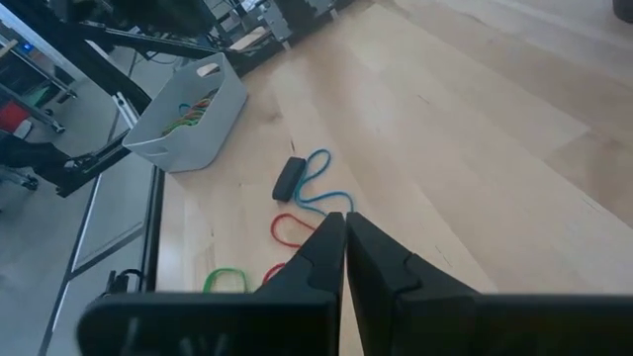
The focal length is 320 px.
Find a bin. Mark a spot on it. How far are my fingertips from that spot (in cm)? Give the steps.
Where the fingertips would meet: pixel (347, 232), depth: about 10.9 cm
Bin: pixel (181, 151), depth: about 47.2 cm
Forward = object depth - fingertip depth = 47.2 - 10.9 = 36.3 cm
Right of the fingertips: about -21.0 cm
Down from the fingertips: about -5.7 cm
Straight-line distance = sqrt(forward^2 + right^2 + down^2) = sqrt(36.3^2 + (-21.0)^2 + (-5.7)^2) = 42.3 cm
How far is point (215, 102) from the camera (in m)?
0.50
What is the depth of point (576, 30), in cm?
32.7
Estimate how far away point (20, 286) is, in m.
2.28
